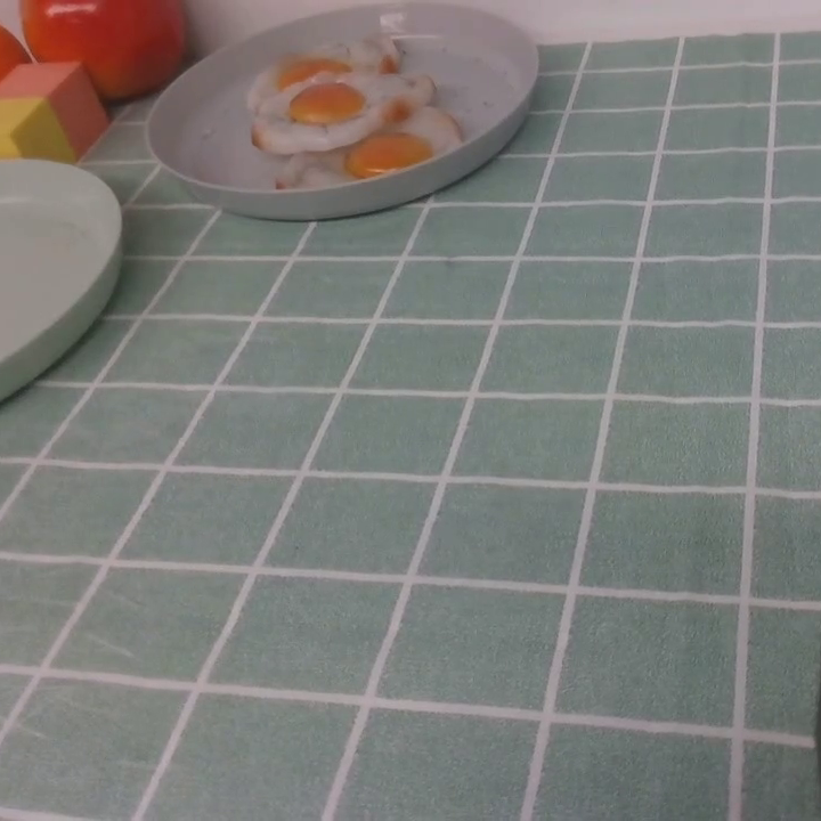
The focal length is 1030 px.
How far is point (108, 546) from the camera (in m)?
0.327
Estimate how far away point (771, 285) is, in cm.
38.4
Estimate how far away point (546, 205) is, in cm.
44.5
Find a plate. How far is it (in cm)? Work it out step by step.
Pixel: (465, 47)
Edge pixels: (152, 151), (538, 74)
Size in the image = √((538 − 152)² + (151 − 74)²) = 394 px
Actual size ≈ 18.6 cm
Depth = focal length × actual size / size in the image = 1030 × 18.6 / 394 = 48.6 cm
